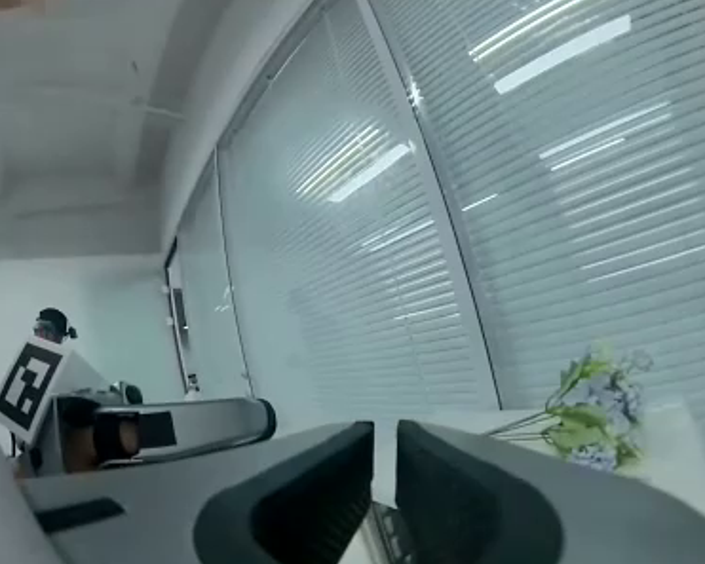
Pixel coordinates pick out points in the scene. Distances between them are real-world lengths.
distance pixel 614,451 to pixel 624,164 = 0.390m.
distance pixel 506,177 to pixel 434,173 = 0.148m.
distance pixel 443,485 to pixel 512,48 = 0.652m.
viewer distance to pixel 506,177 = 0.440m.
